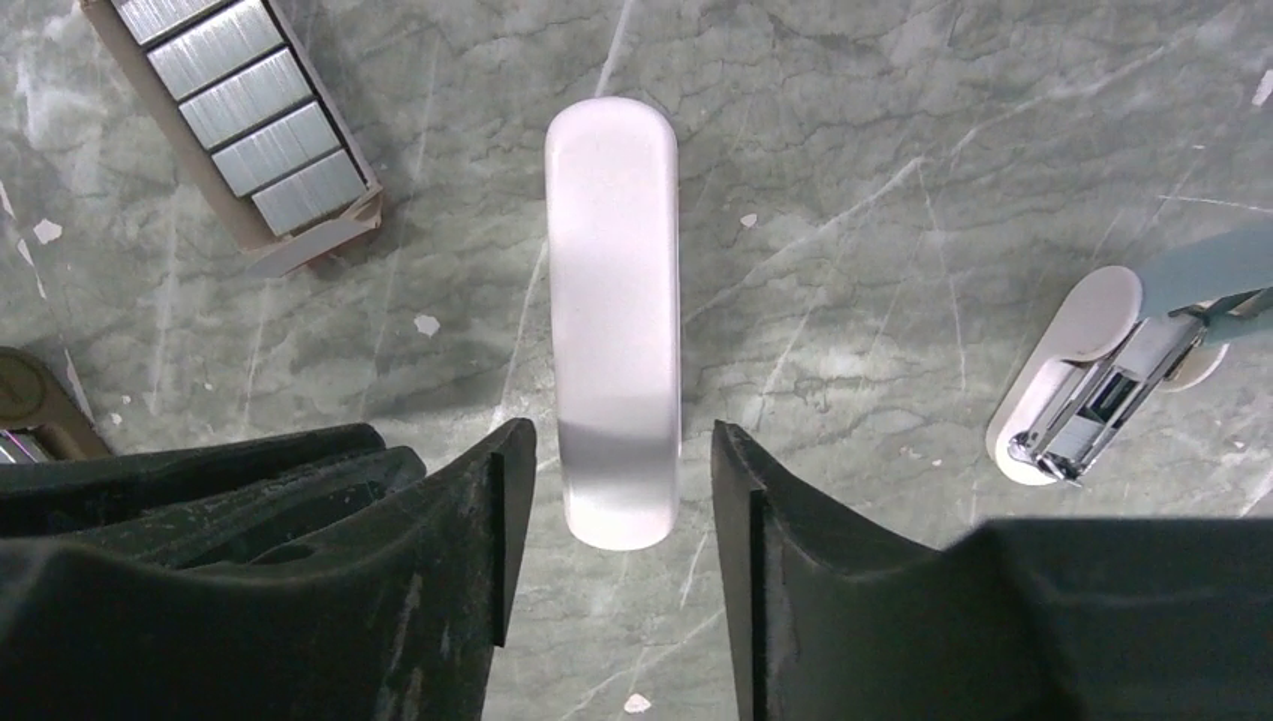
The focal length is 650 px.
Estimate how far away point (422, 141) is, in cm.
17.4
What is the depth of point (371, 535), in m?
0.085
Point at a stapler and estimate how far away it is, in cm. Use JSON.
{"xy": [1152, 319], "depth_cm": 15.7}
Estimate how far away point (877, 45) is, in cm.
16.0
